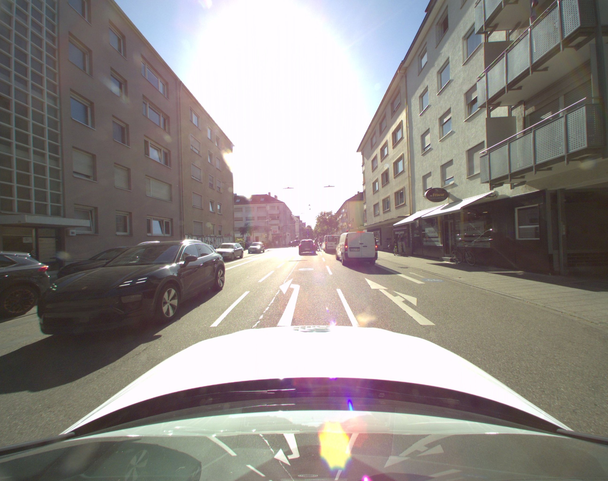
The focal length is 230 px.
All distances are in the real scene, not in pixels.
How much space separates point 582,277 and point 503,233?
2.81 meters

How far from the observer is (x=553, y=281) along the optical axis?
662 centimetres

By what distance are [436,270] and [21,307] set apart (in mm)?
13371

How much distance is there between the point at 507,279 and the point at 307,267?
8091 millimetres

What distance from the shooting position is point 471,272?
29.5 ft

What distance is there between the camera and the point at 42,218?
28.7ft

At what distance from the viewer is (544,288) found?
237 inches

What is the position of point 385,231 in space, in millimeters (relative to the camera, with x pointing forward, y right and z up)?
(25259, 8544, 873)

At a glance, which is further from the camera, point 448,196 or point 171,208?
point 171,208

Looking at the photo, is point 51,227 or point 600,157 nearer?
point 600,157

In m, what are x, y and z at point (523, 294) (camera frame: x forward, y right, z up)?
(5.76, 5.44, -1.37)

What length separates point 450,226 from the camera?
1334 centimetres

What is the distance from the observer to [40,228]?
384 inches

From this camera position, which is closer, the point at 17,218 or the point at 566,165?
the point at 566,165

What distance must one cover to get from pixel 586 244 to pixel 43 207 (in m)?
21.6

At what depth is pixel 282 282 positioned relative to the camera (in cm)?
804

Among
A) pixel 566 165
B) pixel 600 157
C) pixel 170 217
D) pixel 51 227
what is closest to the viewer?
pixel 600 157

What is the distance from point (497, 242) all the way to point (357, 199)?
187 feet

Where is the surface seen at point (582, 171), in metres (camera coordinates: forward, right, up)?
(6.44, 7.77, 1.89)

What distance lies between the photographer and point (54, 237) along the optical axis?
10.2 metres

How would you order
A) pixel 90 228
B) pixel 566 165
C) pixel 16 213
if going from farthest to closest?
pixel 90 228, pixel 16 213, pixel 566 165

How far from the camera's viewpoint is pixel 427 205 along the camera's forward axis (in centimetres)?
1525

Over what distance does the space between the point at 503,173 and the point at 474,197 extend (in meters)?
3.02
